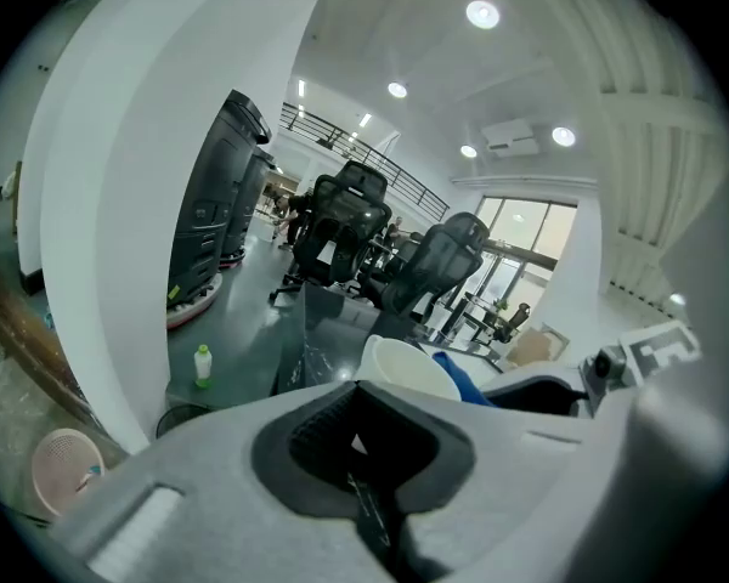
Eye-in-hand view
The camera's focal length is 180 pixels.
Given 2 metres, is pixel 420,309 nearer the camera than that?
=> Yes.
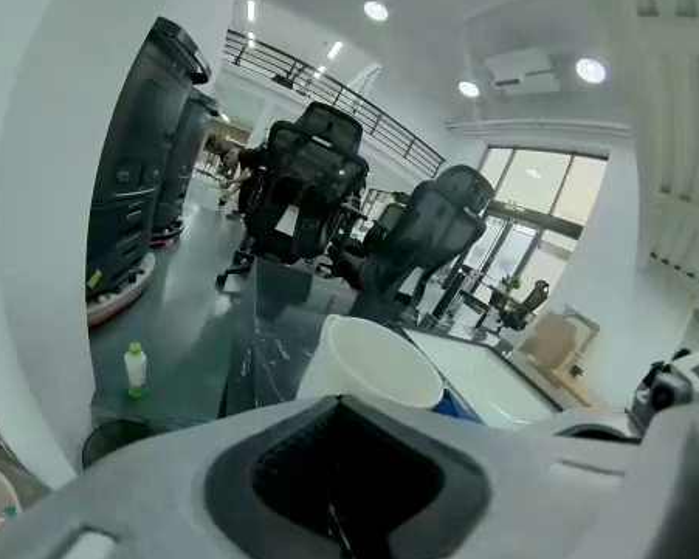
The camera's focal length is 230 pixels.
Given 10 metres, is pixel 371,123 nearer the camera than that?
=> Yes.
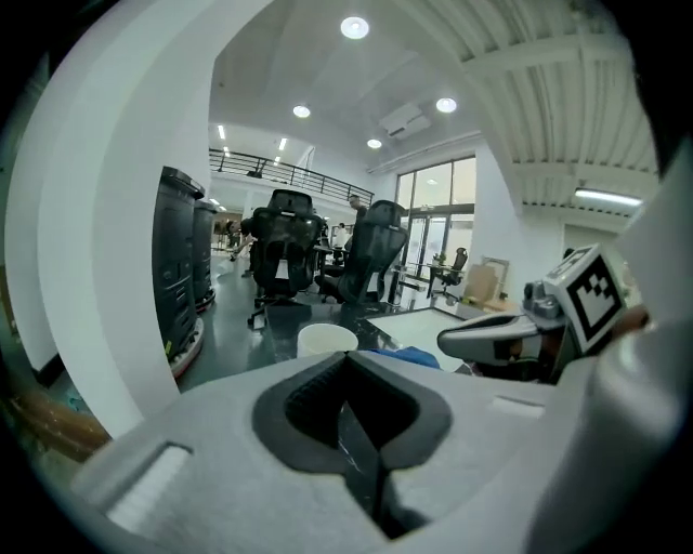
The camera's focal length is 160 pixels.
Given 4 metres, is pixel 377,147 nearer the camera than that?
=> No.
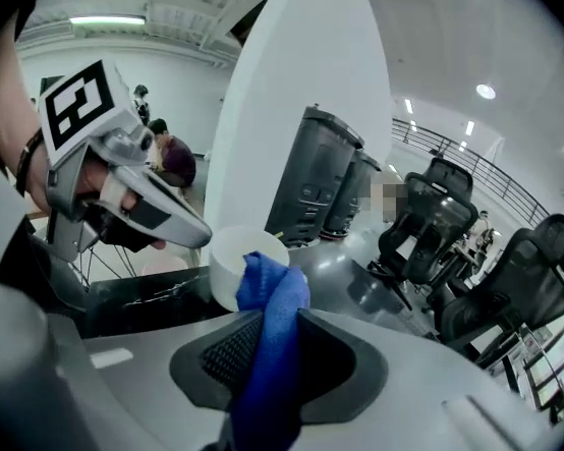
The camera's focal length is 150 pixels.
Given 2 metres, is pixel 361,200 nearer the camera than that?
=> Yes.
